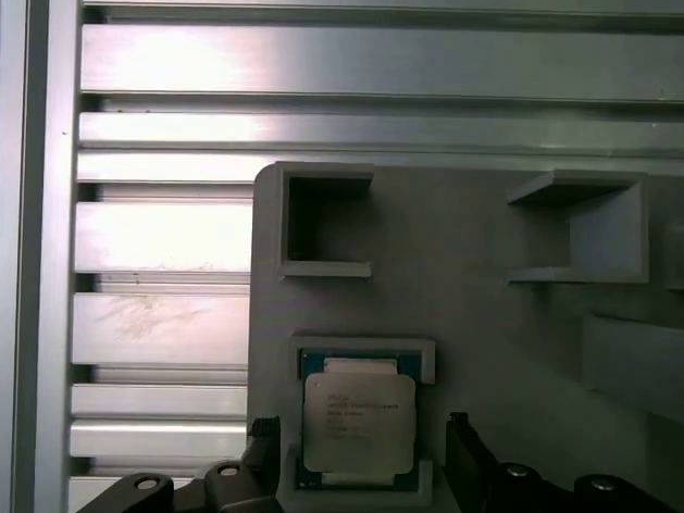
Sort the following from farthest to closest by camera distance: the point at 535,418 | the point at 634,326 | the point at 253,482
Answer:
the point at 535,418 > the point at 634,326 > the point at 253,482

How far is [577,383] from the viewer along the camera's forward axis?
18.2cm

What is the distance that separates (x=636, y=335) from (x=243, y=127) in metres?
0.18

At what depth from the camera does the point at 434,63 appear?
19.4cm

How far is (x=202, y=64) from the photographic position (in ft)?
0.63

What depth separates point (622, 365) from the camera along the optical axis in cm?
16.1

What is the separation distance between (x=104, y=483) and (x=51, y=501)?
0.081 feet

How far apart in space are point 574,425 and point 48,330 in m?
0.23

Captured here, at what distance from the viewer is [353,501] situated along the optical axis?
0.545ft

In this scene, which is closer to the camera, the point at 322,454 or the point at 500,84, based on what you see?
the point at 322,454

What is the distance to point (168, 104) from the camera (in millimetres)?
193

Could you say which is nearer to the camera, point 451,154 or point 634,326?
point 634,326

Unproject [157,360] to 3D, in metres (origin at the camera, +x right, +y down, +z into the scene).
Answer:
(-0.081, 0.045, 0.186)

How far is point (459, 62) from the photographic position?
0.19 m

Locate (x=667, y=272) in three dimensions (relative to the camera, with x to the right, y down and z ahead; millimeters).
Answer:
(139, 7, 184)

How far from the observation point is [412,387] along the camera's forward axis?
16.6 centimetres

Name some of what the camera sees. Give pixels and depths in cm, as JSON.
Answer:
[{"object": "grey fixture plate", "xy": [481, 312], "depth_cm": 18.2}, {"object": "cpu", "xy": [358, 424], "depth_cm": 16.6}]

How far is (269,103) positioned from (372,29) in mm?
57
